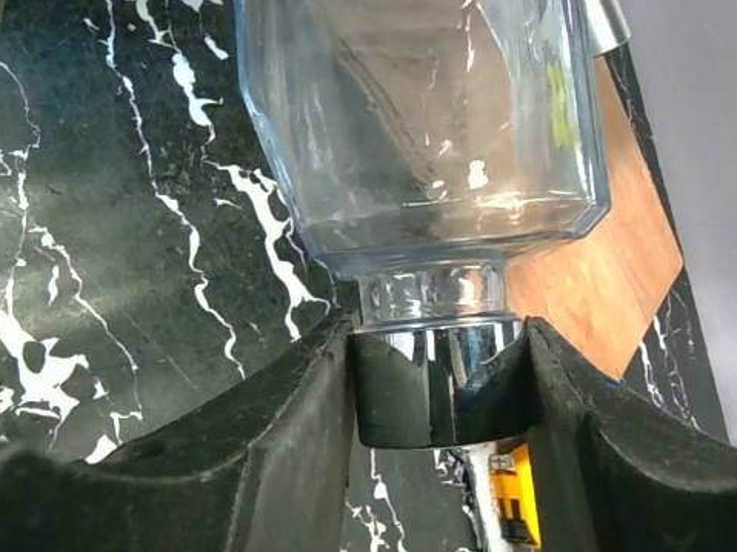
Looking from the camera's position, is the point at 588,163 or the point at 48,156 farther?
the point at 48,156

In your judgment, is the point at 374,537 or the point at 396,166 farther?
the point at 374,537

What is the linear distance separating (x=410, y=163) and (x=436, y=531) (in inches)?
9.86

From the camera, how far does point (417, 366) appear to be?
4.61 inches

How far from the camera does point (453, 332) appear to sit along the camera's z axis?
4.60 inches

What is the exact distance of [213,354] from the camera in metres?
0.257

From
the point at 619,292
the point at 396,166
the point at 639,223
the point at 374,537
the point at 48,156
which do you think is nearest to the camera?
the point at 396,166

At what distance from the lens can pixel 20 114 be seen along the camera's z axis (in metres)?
0.224

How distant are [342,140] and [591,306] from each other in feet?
1.109

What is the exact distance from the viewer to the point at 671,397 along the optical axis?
503mm

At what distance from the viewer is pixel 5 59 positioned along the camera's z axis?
0.222 meters

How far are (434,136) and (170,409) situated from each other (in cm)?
16.8

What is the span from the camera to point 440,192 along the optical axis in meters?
0.114

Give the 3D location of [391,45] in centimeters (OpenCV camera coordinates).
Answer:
(0.4, -4.0, 11.4)

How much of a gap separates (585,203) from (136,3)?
0.204 meters

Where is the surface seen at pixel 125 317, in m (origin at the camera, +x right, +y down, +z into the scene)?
(-0.082, 0.014, 0.238)

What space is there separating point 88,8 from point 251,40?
153 millimetres

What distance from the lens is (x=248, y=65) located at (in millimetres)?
123

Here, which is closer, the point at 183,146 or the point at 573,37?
the point at 573,37

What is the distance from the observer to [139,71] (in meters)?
0.252

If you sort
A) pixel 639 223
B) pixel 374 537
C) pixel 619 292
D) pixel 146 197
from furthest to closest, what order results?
pixel 639 223, pixel 619 292, pixel 374 537, pixel 146 197

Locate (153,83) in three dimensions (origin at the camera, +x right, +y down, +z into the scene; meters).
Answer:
(-0.079, -0.071, 0.254)

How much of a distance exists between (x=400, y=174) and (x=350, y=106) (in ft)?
0.050
